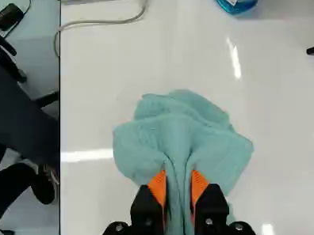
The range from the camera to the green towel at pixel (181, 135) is 17.5 centimetres.
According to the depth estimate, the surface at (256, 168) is 27.7 centimetres from the camera.
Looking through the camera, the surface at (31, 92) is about 124.3 centimetres away.
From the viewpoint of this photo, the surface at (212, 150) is 17.4 centimetres away.
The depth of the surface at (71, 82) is 35.2 centimetres.
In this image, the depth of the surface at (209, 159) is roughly 17.3 centimetres.
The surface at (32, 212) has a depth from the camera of 100.5 centimetres.
